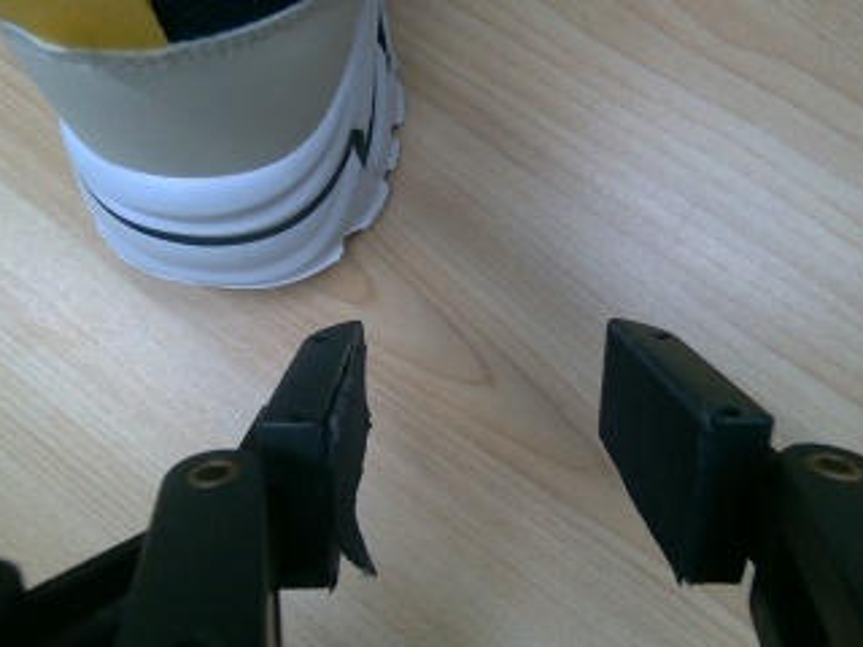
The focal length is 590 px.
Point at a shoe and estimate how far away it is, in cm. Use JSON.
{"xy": [227, 128], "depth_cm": 10.9}
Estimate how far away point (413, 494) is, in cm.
15.6
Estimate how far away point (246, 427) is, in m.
0.158
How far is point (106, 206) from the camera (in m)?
0.130
